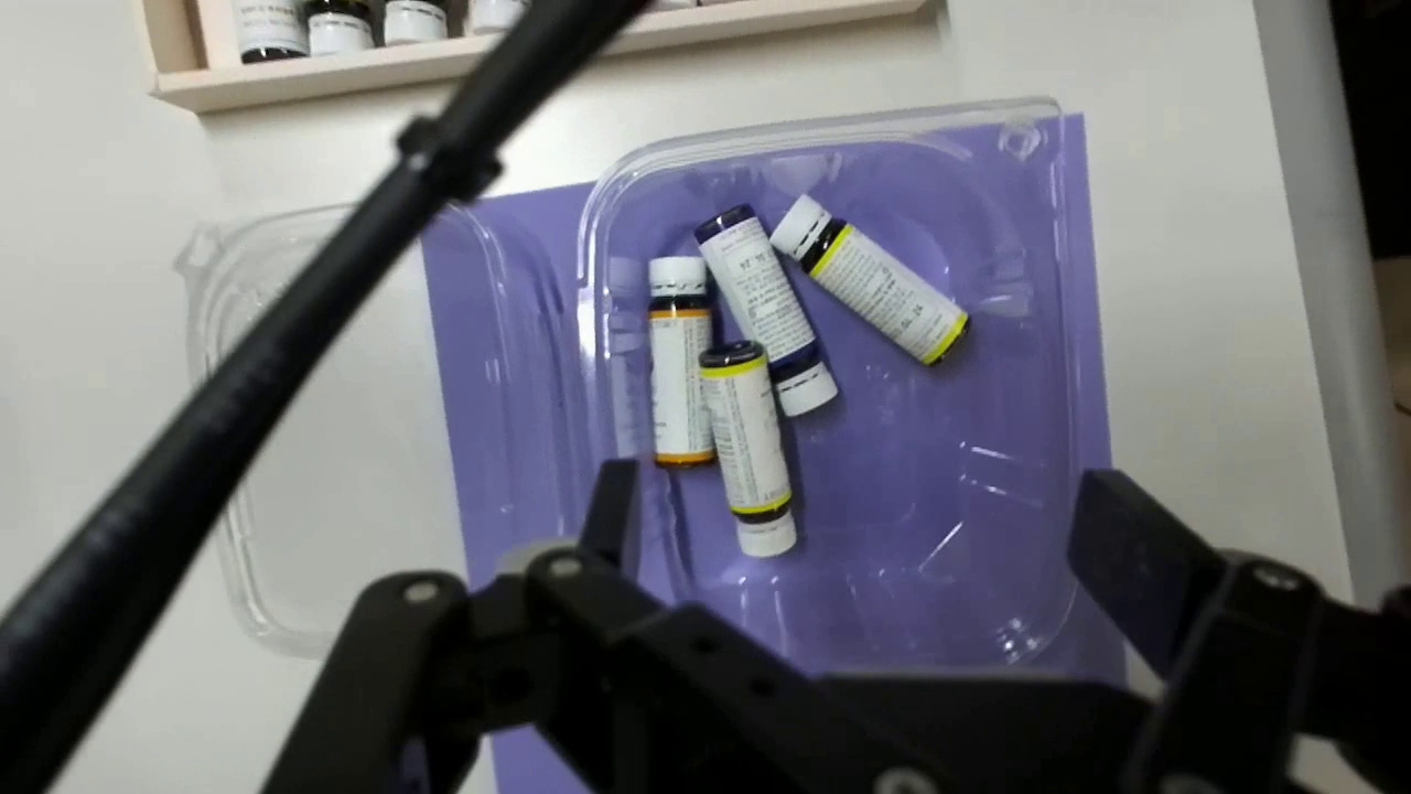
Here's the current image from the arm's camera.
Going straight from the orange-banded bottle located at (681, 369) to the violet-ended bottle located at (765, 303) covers 3.9 centimetres.
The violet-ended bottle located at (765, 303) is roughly 2.4 centimetres across.
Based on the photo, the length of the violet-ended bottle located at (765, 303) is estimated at 7.9 centimetres.
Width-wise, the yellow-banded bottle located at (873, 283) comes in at 2.4 centimetres.
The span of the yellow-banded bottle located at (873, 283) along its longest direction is 7.6 centimetres.
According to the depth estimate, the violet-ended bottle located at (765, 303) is 29.1 centimetres from the camera.
